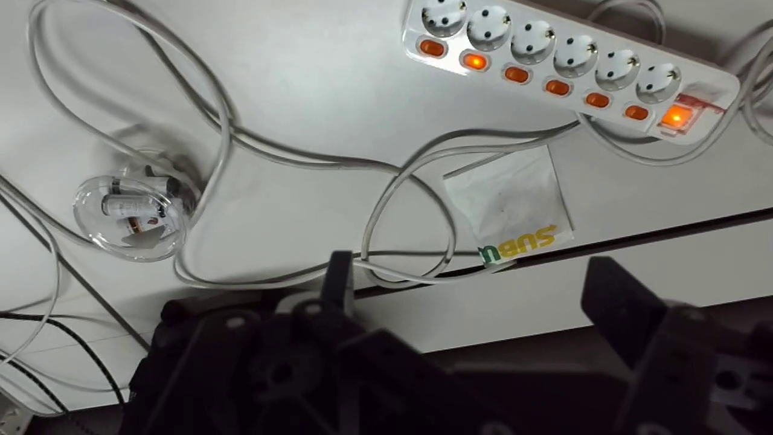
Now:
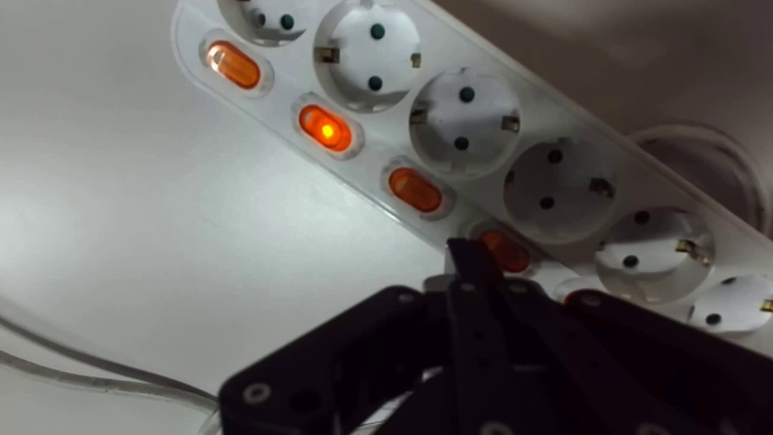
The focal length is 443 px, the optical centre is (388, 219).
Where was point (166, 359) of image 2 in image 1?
[367, 147]
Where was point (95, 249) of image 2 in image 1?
[329, 90]
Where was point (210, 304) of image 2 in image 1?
[392, 111]
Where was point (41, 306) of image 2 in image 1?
[297, 129]
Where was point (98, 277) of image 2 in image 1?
[330, 106]
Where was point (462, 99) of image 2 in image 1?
out of view
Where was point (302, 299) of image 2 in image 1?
[441, 100]
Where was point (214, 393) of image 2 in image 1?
[393, 162]
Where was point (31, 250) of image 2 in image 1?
[292, 97]
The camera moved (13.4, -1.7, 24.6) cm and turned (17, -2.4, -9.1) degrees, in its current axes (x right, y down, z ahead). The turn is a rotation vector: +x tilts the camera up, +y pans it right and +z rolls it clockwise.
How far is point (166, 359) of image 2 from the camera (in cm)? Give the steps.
Match in image 1: (367, 147)
Lens distortion: small
Corrected for the turn = (367, 147) rotated by (-17, 2.4, 9.1) degrees = (387, 278)
Shift in x = 387 − 166 = 221 px
Pixels from centre = 387 − 388 = -1 px
Depth = (focal length × move right − pixels from centre × move ahead) / shift = (443 × 13.4 − (-1) × 24.6) / 221 = (5936.2 − (-24.6)) / 221 = 5960.8 / 221 = 27.0 cm
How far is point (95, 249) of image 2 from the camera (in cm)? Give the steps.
Match in image 1: (329, 90)
Lens distortion: small
Corrected for the turn = (329, 90) rotated by (-17, 2.4, 9.1) degrees = (360, 219)
Shift in x = 360 − 95 = 265 px
Pixels from centre = 360 − 388 = -28 px
Depth = (focal length × move right − pixels from centre × move ahead) / shift = (443 × 13.4 − (-28) × 24.6) / 265 = (5936.2 − (-688.8)) / 265 = 6625 / 265 = 25.0 cm
